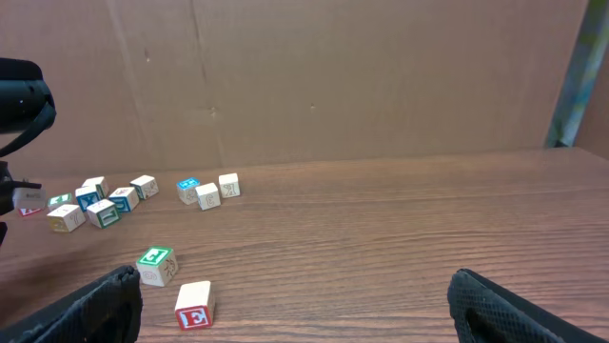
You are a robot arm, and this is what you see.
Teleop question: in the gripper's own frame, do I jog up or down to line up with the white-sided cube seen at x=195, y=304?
Move the gripper down.
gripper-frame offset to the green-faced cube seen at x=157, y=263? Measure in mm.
Go 161mm left, 163mm down and 193mm forward.
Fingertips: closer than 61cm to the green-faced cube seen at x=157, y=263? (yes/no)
yes
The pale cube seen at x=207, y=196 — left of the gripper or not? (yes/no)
yes
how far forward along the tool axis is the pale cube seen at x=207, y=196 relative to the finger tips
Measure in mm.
Around 349mm forward.
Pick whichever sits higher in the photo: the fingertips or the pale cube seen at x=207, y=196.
In the photo, the pale cube seen at x=207, y=196 appears higher than the fingertips.
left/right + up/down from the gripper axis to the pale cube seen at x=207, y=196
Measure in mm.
You'd move 149mm left and 167mm down.
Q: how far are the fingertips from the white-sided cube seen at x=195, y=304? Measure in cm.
It measures 23.3cm.
